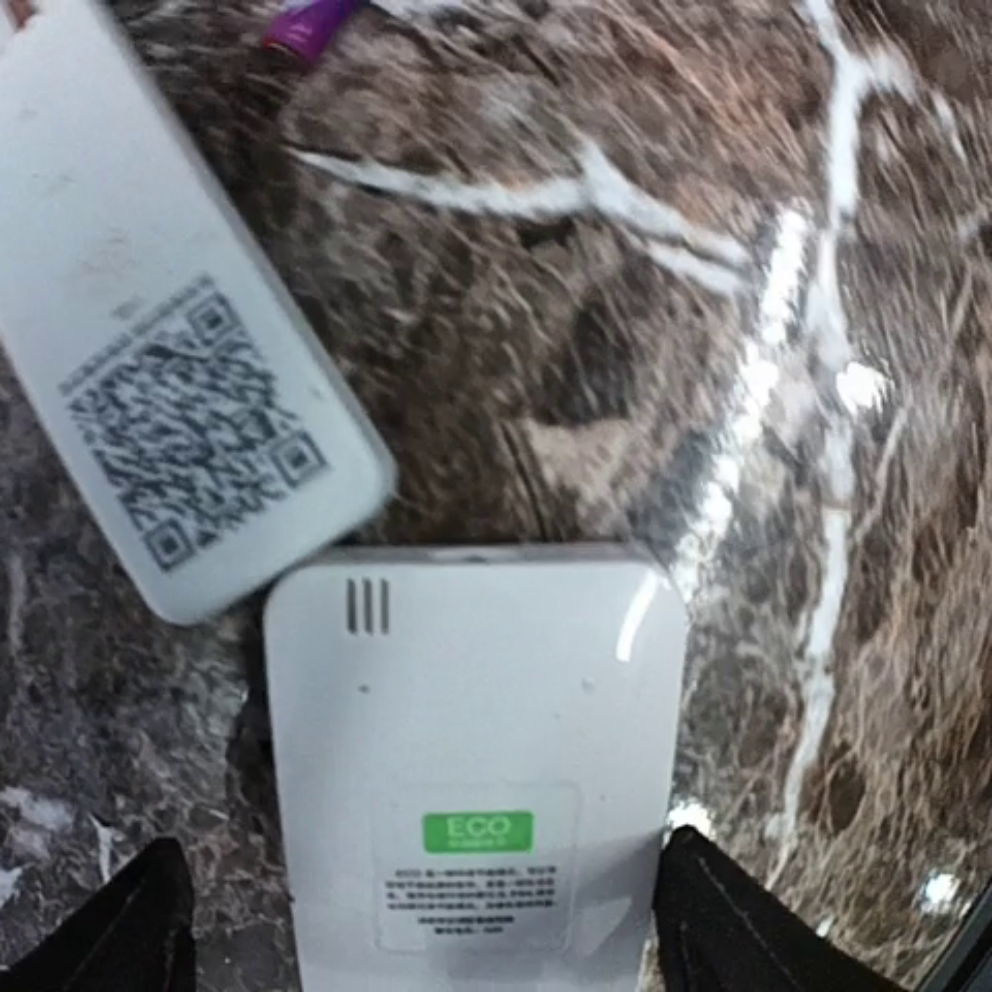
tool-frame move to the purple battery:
1.8 centimeters to the left, 11.5 centimeters up, 4.6 centimeters forward
